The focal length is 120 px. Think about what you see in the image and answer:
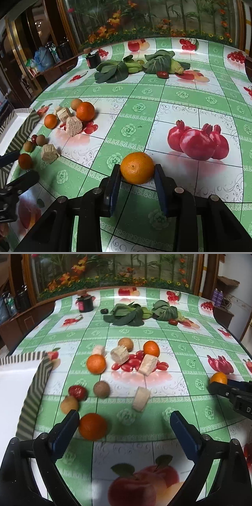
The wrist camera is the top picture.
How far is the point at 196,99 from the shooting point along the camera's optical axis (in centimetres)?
18.6

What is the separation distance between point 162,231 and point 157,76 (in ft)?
0.946

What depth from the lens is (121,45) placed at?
0.426 m

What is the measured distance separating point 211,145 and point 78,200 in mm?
156

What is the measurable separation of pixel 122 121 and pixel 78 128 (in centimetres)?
7.3

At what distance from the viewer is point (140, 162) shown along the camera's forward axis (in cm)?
10.2

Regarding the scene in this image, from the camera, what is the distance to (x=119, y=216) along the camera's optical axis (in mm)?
95

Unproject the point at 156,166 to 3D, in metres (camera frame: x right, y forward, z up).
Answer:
(0.029, 0.107, -0.039)

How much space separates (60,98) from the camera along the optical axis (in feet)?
1.030

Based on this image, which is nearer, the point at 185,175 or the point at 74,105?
the point at 185,175

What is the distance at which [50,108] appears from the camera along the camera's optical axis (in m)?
0.291

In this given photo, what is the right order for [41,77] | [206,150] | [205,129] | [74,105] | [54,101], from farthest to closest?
[41,77] > [54,101] > [74,105] > [205,129] > [206,150]

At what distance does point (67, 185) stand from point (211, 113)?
0.239m

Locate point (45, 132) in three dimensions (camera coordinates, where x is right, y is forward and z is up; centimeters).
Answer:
(-17.6, 21.9, -1.0)

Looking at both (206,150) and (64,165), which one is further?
(64,165)

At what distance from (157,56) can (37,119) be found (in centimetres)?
35.9

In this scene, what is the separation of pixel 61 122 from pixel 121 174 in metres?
0.183

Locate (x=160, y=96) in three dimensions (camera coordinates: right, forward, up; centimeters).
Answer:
(6.1, 20.8, 5.5)

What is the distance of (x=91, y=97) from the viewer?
260 millimetres

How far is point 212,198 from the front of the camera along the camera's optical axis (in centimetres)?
5.3

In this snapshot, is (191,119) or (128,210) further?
(191,119)

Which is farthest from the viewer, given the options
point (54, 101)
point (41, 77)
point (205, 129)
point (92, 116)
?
point (41, 77)

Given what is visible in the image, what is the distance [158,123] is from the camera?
16.5cm
